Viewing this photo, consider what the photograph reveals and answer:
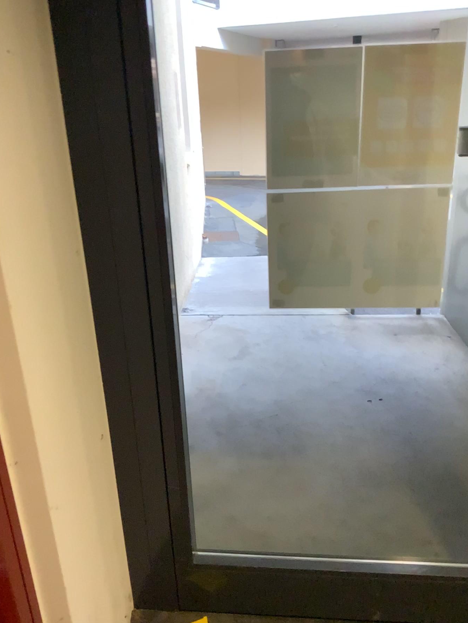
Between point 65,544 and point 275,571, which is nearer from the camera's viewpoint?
point 65,544

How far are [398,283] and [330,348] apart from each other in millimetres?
2085

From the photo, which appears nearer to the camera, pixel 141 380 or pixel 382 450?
pixel 141 380

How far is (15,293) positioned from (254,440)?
1862mm

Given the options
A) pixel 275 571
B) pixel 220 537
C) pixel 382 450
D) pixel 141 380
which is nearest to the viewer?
pixel 141 380

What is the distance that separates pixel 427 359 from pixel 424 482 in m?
1.15

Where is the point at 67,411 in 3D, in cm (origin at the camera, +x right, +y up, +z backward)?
(-36, -22, -120)

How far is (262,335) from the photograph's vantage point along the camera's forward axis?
366 cm

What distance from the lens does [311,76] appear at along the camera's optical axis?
1.22m

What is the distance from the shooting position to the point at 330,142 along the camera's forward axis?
49.9 inches

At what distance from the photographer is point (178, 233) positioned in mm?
3484

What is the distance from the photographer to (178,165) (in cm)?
363

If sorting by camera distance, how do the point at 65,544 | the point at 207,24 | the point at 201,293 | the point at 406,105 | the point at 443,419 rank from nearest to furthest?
1. the point at 65,544
2. the point at 406,105
3. the point at 443,419
4. the point at 207,24
5. the point at 201,293

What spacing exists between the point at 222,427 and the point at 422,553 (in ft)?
3.55

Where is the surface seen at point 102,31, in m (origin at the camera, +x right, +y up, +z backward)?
(-0.28, 0.59, -1.16)

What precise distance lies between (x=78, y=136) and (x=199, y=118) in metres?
2.41

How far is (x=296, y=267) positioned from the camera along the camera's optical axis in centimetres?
139

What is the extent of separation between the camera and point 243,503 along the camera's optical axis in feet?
7.26

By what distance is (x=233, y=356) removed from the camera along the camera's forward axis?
11.1 feet

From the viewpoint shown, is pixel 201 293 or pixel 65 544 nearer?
pixel 65 544

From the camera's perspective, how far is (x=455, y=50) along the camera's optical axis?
1174 mm

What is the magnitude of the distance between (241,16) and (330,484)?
2.53 m

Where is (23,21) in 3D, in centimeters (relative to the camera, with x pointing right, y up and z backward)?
(-38, 53, -101)
